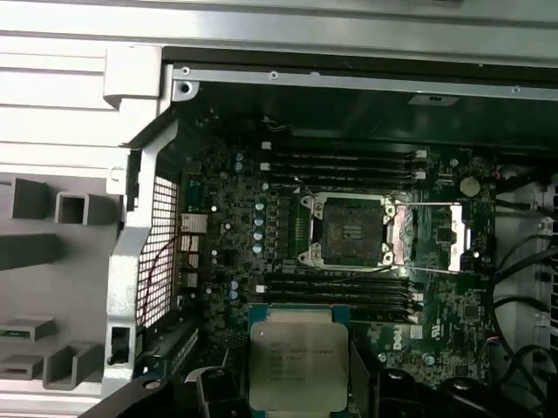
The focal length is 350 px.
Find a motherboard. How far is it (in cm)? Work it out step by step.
Location: (364, 226)
Edges: (181, 245), (488, 269)
Size in pixels = sqrt((488 - 181)^2 + (269 - 245)^2) = 308 px
True size: about 29.6 cm
Depth = focal length * true size / size in pixels = 350 * 29.6 / 308 = 33.6 cm
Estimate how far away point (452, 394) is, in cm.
10.3
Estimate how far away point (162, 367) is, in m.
0.227
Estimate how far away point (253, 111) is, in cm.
27.4
